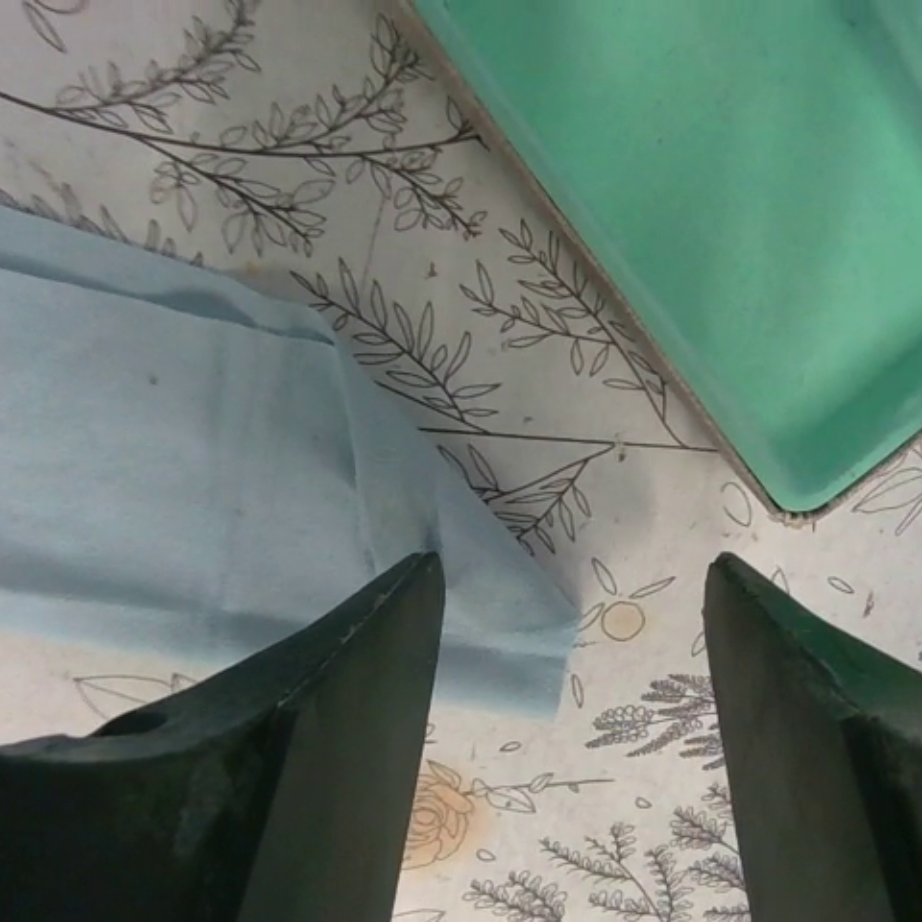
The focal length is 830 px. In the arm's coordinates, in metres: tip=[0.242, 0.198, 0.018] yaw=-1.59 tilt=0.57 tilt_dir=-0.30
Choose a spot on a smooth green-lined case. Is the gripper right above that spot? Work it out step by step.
Smooth green-lined case: pixel (796, 154)
Spot straight below the gripper: (557, 538)
Offset right in the picture: about 0.043 m
Offset up in the picture: about 0.071 m
Picture right, in the arm's axes = (cos(yaw), sin(yaw)) = (cos(-1.59), sin(-1.59)) = (-0.019, -1.000)
Picture up, in the arm's axes = (-sin(yaw), cos(yaw)) = (1.000, -0.019)
Move = offset right * picture right + offset up * picture up = 0.043 * (-0.019, -1.000) + 0.071 * (1.000, -0.019) = (0.070, -0.044) m
Target = tip + move = (0.242, 0.198) + (0.070, -0.044) = (0.312, 0.154) m
Distance to move = sqrt(0.070^2 + (-0.044)^2) = 0.083 m
Lined up (within 0.02 m)? 0.083 >= 0.02, so no
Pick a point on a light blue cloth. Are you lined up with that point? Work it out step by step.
Light blue cloth: pixel (116, 469)
Spot straight below the gripper: (557, 538)
Offset right in the picture: about -0.078 m
Offset up in the picture: about 0.019 m
Picture right, in the arm's axes = (cos(yaw), sin(yaw)) = (cos(-1.59), sin(-1.59)) = (-0.019, -1.000)
Picture up, in the arm's axes = (-sin(yaw), cos(yaw)) = (1.000, -0.019)
Move = offset right * picture right + offset up * picture up = -0.078 * (-0.019, -1.000) + 0.019 * (1.000, -0.019) = (0.020, 0.078) m
Target = tip + move = (0.242, 0.198) + (0.020, 0.078) = (0.262, 0.276) m
Distance to move = sqrt(0.020^2 + 0.078^2) = 0.081 m
Lined up (within 0.02 m)? 0.081 >= 0.02, so no
